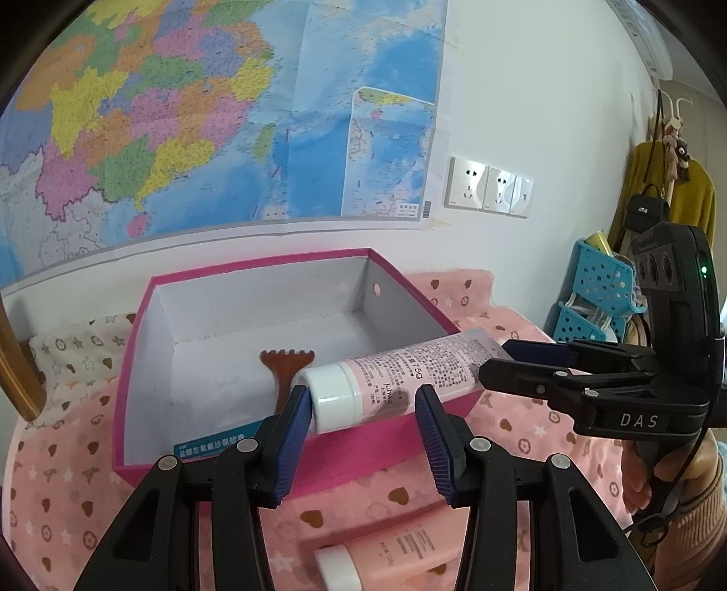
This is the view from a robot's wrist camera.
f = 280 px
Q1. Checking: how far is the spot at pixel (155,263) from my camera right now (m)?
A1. 0.28 m

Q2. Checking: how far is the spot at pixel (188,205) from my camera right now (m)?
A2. 0.27 m

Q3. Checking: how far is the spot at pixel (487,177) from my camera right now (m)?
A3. 0.41 m

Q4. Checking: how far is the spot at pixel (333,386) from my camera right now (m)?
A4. 0.12 m

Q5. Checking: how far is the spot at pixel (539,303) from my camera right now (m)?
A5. 0.72 m

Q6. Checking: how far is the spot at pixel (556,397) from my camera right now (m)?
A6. 0.11 m

